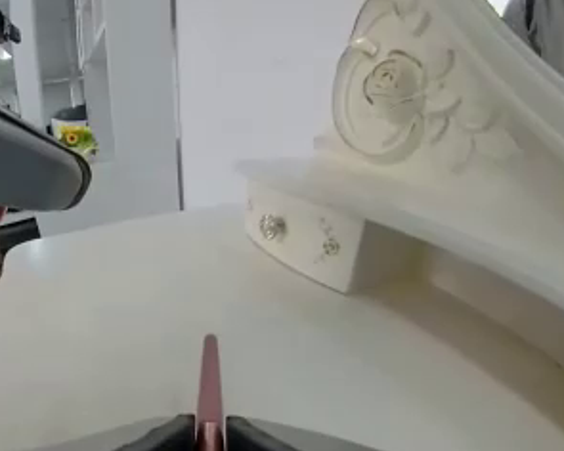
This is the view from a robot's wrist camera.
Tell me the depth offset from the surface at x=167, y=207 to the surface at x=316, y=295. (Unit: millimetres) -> -908
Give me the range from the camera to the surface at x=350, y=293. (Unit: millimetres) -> 260
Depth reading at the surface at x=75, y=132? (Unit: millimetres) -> 882
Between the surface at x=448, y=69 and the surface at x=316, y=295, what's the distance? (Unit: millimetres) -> 245
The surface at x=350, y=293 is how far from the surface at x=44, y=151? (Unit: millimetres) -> 247
